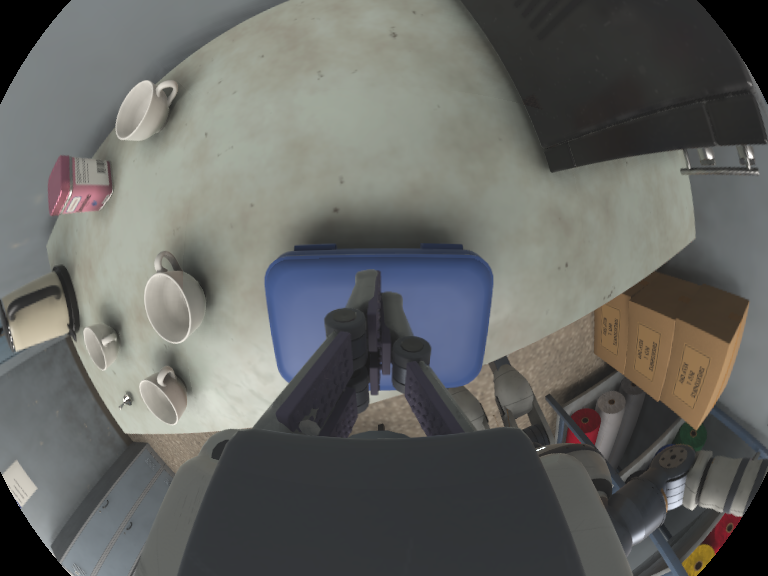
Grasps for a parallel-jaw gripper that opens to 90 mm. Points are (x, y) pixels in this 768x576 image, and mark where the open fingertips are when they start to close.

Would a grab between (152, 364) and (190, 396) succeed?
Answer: Yes

